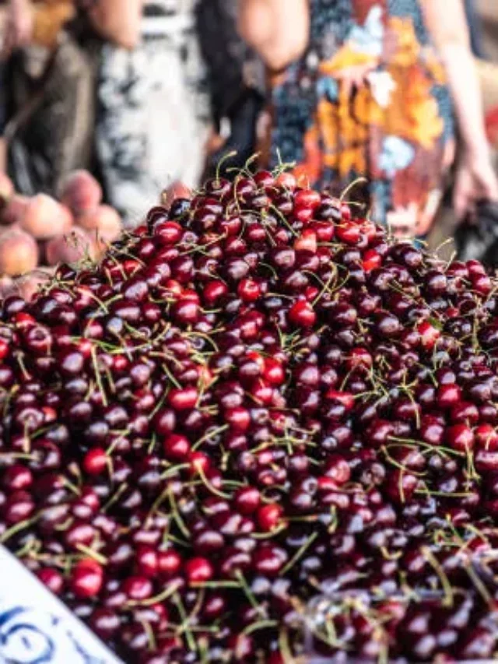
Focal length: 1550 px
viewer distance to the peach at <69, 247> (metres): 1.9
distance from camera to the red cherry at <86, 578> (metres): 1.1
